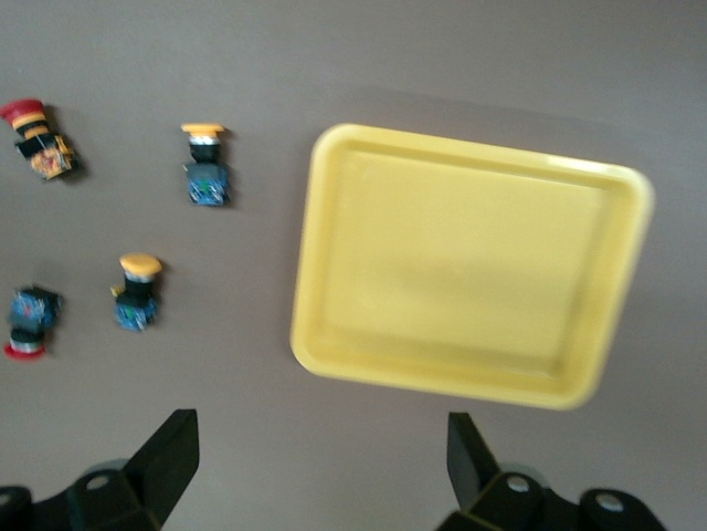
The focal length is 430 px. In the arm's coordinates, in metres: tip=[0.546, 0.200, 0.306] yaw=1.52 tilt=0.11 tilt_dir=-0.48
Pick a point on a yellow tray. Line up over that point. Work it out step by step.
Yellow tray: at (467, 268)
Going straight down, the gripper lands at: (355, 262)
Offset right in the image ≈ 0.121 m
Offset up in the image ≈ -0.008 m
Image right, in the arm's axes = (cos(yaw), sin(yaw)) = (cos(1.52), sin(1.52)) = (0.051, 0.999)
Image up, in the arm's axes = (-sin(yaw), cos(yaw)) = (-0.999, 0.051)
Move = offset right × image right + offset up × image up = 0.121 × (0.051, 0.999) + (-0.008) × (-0.999, 0.051) = (0.014, 0.120) m
Target = tip + move = (0.546, 0.200) + (0.014, 0.120) = (0.560, 0.320) m
Distance to move = √(0.014² + 0.120²) = 0.121 m
Lined up before moving (within 0.02 m)? 0.121 ≥ 0.02, so no
